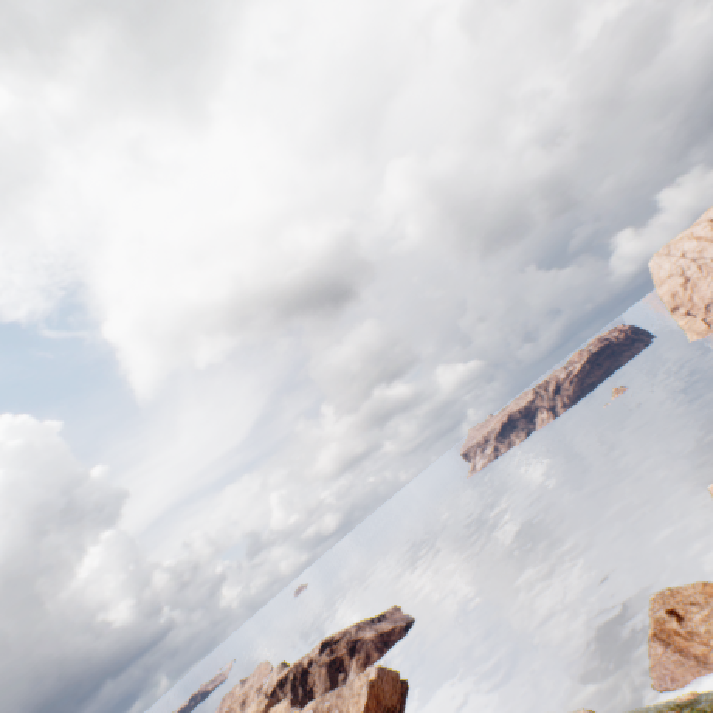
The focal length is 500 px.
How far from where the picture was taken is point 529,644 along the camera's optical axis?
2887 inches

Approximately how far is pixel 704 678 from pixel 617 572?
27.0 m

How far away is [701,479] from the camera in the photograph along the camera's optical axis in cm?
8184

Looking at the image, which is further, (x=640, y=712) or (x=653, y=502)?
(x=653, y=502)

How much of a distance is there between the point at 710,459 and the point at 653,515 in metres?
13.8

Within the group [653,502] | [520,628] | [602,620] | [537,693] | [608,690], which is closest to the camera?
[608,690]

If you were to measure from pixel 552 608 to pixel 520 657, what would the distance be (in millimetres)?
9827

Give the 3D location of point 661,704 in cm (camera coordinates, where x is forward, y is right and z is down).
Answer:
(4820, 2677, 3122)

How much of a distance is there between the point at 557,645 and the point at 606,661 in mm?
10270

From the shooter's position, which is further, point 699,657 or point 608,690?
point 608,690

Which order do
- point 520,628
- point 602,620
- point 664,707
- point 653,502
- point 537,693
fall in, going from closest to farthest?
point 664,707 → point 537,693 → point 602,620 → point 520,628 → point 653,502

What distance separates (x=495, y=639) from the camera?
81.7 metres

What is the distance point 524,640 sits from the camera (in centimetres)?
7502

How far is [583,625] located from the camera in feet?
224

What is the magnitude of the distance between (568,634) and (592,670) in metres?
9.95

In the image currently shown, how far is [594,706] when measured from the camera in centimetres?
5397

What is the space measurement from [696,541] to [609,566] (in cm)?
1335

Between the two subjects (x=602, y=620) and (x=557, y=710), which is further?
(x=602, y=620)

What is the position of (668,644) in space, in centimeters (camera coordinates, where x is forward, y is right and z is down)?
(5227, 2977, 2797)

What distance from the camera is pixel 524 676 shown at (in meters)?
67.0

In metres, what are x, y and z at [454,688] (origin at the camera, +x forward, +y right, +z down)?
(76.45, 13.88, 49.47)

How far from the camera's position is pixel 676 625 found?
54.4 meters

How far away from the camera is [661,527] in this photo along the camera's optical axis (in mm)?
77069
